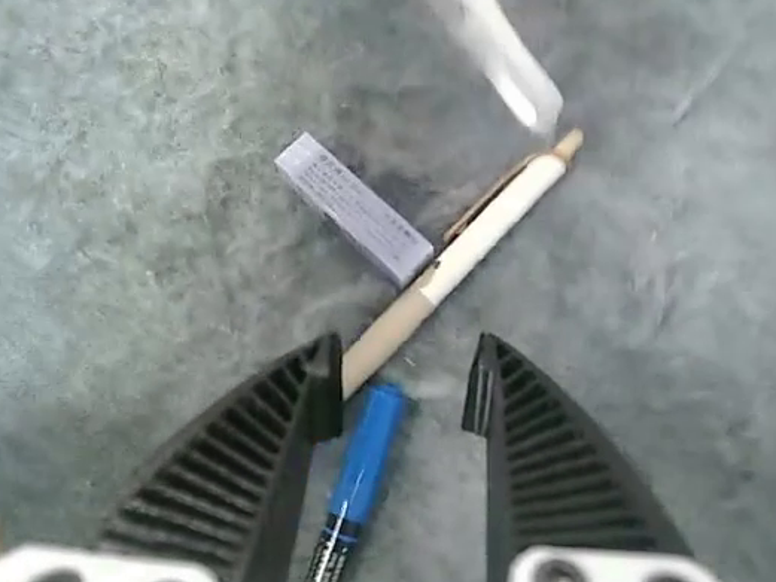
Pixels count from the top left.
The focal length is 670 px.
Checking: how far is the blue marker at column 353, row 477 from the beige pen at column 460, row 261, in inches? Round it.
A string stretched from the blue marker at column 353, row 477 to the beige pen at column 460, row 261 would measure 3 inches.
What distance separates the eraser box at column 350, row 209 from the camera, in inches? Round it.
The range from the camera to the eraser box at column 350, row 209 is 9 inches.
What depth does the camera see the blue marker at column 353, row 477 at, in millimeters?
The z-distance from the camera to the blue marker at column 353, row 477 is 198 millimeters.
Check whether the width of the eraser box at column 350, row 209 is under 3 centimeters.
yes
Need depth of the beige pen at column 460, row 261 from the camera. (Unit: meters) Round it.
The depth of the beige pen at column 460, row 261 is 0.21 meters.
